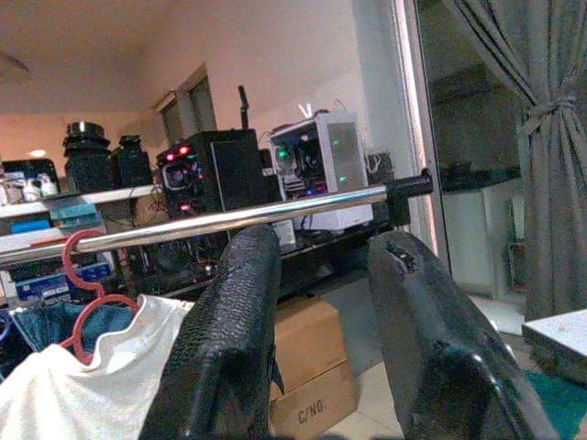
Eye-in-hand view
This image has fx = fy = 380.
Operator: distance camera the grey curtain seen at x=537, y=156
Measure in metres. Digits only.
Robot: 1.264
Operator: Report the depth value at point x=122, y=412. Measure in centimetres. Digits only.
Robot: 42.4
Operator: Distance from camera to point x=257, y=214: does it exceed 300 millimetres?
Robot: yes
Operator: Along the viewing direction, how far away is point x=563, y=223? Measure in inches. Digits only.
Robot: 48.0
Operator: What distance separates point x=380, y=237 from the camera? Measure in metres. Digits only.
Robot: 0.087
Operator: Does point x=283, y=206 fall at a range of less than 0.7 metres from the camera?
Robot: yes
